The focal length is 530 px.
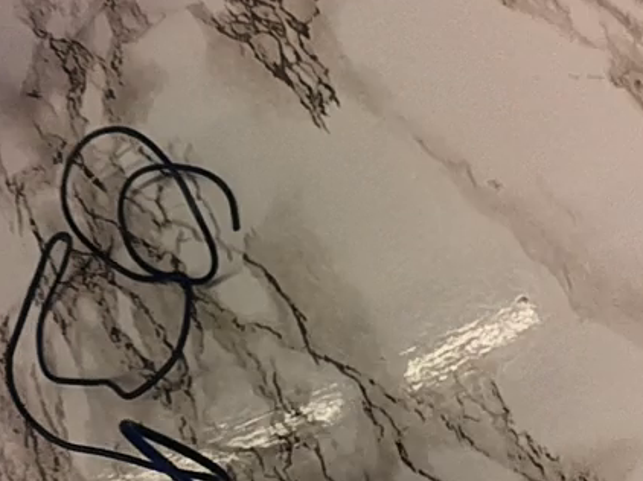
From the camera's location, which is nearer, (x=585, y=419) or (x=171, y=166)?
(x=585, y=419)

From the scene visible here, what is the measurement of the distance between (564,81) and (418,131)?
2.15 inches

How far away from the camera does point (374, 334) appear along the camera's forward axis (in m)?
0.141

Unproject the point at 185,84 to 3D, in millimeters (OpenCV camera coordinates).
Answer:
(-45, -54, 170)

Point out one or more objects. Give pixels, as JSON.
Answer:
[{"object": "cables", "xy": [127, 282]}]

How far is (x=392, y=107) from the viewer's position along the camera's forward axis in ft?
0.522

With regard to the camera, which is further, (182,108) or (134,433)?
(182,108)

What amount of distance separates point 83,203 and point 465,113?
0.126m

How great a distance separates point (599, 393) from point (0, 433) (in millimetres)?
185

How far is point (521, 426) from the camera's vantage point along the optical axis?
130mm

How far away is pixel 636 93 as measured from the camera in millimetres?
153

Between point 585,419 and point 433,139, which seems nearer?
point 585,419

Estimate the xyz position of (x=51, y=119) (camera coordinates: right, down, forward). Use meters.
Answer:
(-0.099, -0.046, 0.173)

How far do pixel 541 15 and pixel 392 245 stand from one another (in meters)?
0.101

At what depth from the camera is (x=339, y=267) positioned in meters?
0.147

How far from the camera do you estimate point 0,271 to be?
158mm

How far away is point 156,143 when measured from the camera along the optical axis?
0.164 m

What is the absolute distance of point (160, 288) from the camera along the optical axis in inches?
5.93
